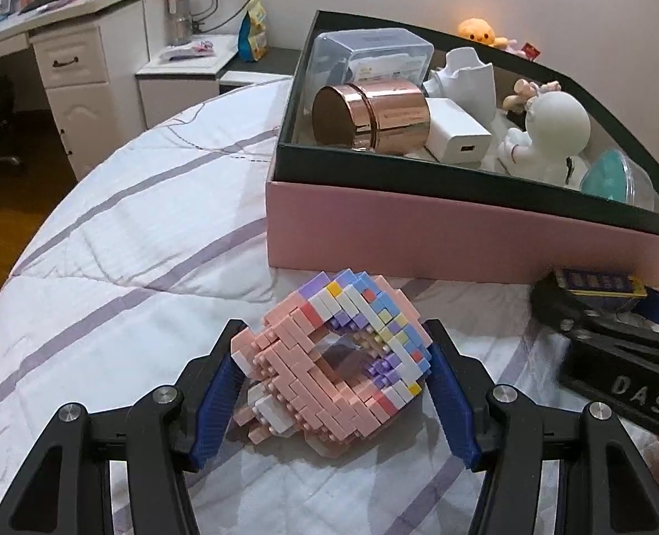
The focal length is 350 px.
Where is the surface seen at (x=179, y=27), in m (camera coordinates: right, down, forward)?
(-0.553, -0.857, 0.947)

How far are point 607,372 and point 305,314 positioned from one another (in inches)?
4.04

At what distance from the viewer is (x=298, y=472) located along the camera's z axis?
0.317 ft

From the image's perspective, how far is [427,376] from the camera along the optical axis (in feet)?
0.34

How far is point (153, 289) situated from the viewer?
12.8cm

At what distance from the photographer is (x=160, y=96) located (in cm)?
93.0

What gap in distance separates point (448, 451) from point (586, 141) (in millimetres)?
200

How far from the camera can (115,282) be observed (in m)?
0.13

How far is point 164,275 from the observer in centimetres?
13.3

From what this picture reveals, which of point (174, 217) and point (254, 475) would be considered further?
point (174, 217)

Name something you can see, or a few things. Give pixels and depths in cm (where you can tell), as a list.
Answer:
- blue box [600, 282]: 13.9 cm
- pink box [451, 233]: 12.7 cm
- desk [59, 35]

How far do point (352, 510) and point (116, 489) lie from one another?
0.08 m

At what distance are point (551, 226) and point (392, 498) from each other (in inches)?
4.70

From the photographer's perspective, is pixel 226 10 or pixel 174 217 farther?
pixel 226 10

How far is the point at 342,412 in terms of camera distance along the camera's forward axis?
0.09 metres

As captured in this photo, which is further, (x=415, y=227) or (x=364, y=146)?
(x=364, y=146)

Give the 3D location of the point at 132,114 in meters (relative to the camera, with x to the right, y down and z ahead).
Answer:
(-0.659, -0.493, 0.932)

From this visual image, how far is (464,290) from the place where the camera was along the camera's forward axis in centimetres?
15.0
